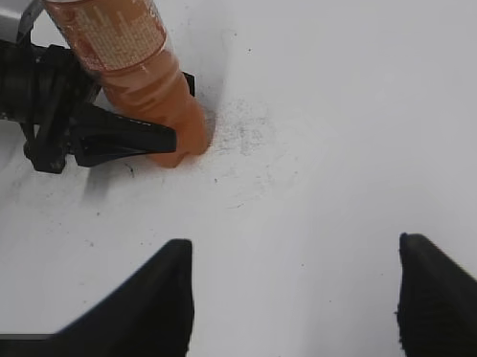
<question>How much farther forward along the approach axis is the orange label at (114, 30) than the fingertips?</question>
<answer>Around 7.3 in to go.</answer>
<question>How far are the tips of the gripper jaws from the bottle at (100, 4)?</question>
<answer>Distance is 8.3 in.</answer>
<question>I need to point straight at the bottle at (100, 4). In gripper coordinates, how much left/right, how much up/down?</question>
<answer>It's 4.1 in left and 2.0 in up.</answer>
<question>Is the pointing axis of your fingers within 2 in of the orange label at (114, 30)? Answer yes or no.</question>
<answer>No</answer>
